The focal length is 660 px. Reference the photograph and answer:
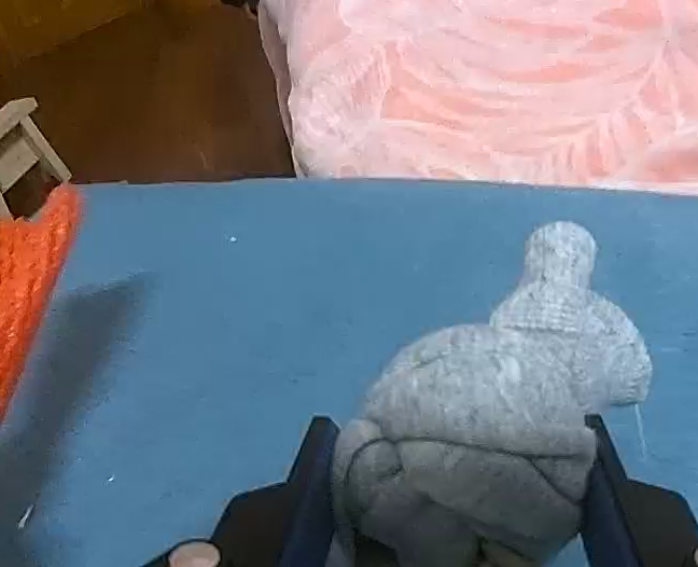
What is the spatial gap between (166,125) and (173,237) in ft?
5.39

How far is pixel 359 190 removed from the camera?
0.33 metres

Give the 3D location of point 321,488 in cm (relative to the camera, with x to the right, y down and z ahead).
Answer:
(-0.5, 3.2, 10.2)

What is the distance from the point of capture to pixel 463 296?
252 millimetres

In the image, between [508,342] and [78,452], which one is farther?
[78,452]

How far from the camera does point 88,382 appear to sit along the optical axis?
282mm

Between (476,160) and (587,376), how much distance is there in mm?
286

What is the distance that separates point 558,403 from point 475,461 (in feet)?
0.05

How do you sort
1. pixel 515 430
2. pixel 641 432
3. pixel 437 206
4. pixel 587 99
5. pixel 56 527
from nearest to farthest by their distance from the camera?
pixel 515 430, pixel 641 432, pixel 56 527, pixel 437 206, pixel 587 99

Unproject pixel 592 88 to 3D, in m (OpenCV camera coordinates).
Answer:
(0.156, -0.128, 0.396)

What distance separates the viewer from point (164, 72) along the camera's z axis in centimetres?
224.8

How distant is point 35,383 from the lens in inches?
11.50

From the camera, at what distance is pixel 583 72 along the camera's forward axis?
0.40m

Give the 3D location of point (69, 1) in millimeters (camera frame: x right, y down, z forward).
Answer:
(-1510, -1434, 3015)

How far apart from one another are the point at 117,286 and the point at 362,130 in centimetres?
17.2

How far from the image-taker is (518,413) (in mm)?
93

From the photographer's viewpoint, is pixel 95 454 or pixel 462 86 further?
pixel 462 86

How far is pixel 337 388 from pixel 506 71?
0.26 metres

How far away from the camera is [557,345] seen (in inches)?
4.04

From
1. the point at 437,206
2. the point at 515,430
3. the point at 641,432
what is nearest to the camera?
the point at 515,430

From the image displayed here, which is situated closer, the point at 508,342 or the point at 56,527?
the point at 508,342

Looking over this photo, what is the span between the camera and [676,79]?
1.288 feet

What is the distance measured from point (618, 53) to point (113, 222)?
0.35m
